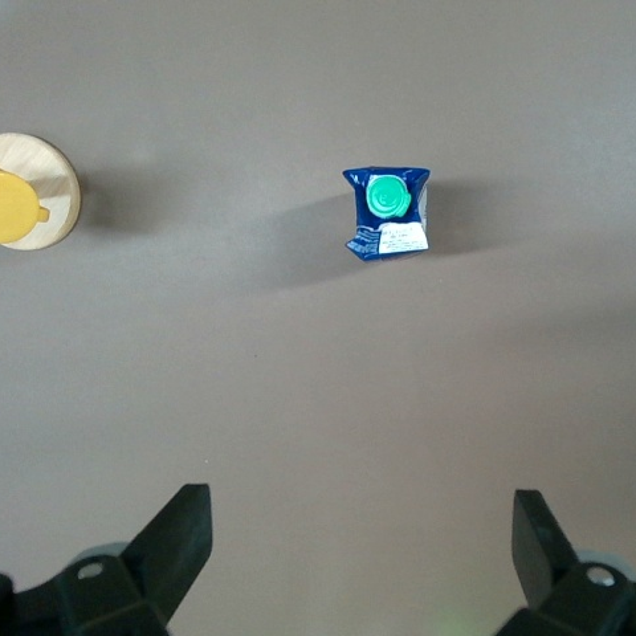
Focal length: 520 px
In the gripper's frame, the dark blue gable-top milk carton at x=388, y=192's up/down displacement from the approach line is 0.14 m up.
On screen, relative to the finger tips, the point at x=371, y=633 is lower.
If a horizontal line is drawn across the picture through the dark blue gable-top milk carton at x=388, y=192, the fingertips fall below it.
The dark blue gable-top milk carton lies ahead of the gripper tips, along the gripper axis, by 0.24 m.
